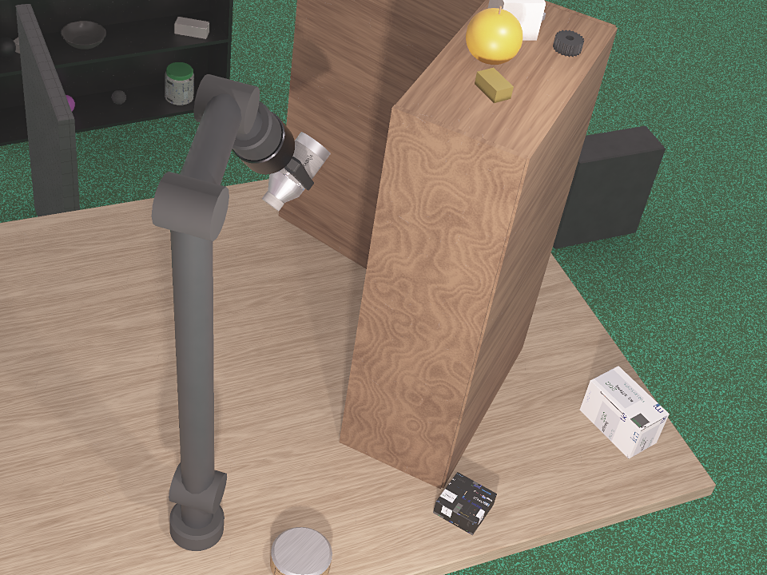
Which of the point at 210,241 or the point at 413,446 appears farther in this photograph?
the point at 413,446

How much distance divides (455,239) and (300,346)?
55.9 cm

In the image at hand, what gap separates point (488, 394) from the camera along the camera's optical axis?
1.922 m

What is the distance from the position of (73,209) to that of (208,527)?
131.9cm

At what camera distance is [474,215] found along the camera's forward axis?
1510 mm

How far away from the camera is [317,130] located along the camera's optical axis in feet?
6.807

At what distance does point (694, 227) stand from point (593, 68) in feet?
7.190

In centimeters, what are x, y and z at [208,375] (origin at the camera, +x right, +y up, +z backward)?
(-20.8, -10.5, -147.1)

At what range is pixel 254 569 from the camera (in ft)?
5.651

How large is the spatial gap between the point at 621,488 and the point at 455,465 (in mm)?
261

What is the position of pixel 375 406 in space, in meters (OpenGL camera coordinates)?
(-0.012, -0.174, -1.812)

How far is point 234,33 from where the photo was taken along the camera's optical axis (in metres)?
4.122

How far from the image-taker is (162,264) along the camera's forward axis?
6.999 feet

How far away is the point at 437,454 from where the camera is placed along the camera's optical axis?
5.962 ft

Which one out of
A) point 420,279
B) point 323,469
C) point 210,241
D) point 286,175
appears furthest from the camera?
point 323,469

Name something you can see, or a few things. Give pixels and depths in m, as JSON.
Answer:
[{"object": "can", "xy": [300, 553], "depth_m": 1.710}, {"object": "bottle", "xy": [287, 182], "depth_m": 1.728}]

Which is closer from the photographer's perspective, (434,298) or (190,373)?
(190,373)

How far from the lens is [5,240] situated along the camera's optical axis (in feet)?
6.981
